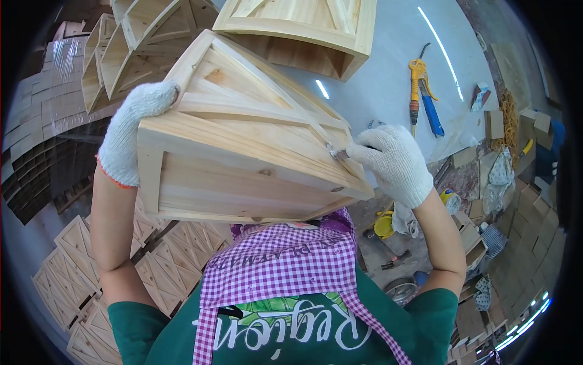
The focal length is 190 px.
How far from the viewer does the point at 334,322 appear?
16.8 cm

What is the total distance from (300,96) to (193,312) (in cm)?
38.2

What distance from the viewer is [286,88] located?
0.970ft

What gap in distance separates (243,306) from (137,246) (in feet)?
3.469

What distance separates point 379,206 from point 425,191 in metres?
0.337

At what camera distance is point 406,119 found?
40.7 cm

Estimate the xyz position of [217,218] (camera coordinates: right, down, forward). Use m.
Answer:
(-0.129, 0.058, 0.327)

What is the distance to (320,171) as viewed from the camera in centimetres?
23.0

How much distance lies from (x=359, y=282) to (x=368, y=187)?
175 millimetres

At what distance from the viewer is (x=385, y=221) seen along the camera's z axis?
0.567 metres

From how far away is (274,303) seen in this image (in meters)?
0.187

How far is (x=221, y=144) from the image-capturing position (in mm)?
144

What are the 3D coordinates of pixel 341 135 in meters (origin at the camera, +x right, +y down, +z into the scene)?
(0.111, -0.102, 0.355)

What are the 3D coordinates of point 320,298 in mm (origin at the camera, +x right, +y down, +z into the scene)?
(41, 133, 191)

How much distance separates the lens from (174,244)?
1056 mm

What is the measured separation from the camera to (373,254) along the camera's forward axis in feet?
2.076
